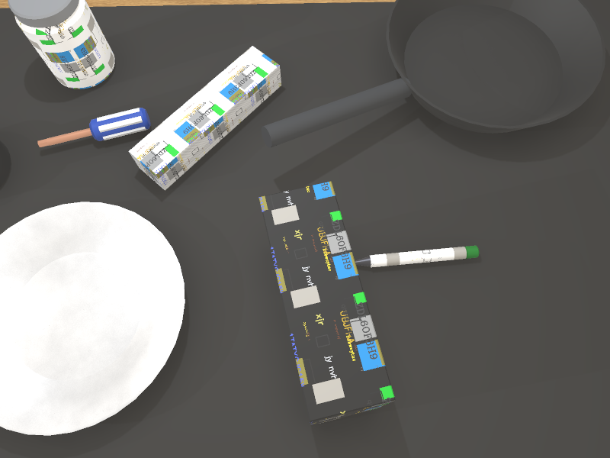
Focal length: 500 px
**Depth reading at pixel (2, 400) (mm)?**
Pixel (2, 400) is at a depth of 443 millimetres.

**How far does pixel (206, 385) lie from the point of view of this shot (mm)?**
The camera sees pixel (206, 385) at a depth of 461 millimetres.

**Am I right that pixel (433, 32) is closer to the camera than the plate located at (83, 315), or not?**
no

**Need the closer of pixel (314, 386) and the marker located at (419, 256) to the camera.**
Between pixel (314, 386) and the marker located at (419, 256), the one that comes first in depth is pixel (314, 386).

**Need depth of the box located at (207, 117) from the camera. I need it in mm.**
The range from the camera to the box located at (207, 117) is 531 millimetres.

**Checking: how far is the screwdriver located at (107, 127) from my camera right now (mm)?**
The depth of the screwdriver located at (107, 127) is 544 millimetres.

